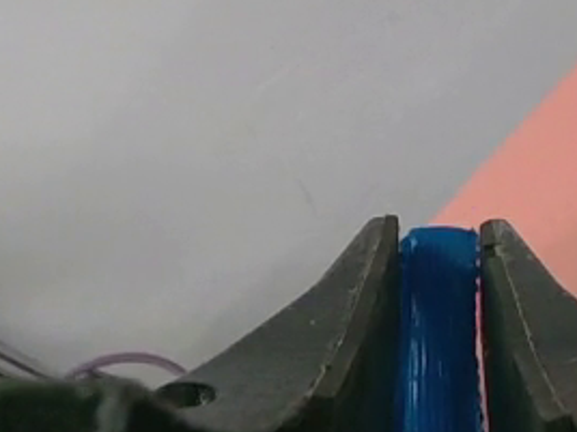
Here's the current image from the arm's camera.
Q1. How far does the surface at 289,216 sit from the surface at 414,142?
(A) 17cm
(B) 31cm
A1. A

Q2. The surface at 500,256 and the surface at 44,392: which of them is farther from the lens?
(A) the surface at 500,256
(B) the surface at 44,392
A2. A

Q3. What is the direct line distance between the surface at 500,256 and the surface at 235,125?
(A) 29cm
(B) 81cm
(C) 49cm
A3. B

